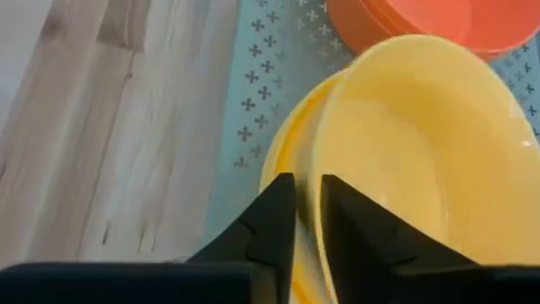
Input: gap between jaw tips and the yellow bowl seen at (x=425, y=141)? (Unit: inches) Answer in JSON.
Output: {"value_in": 3.0}
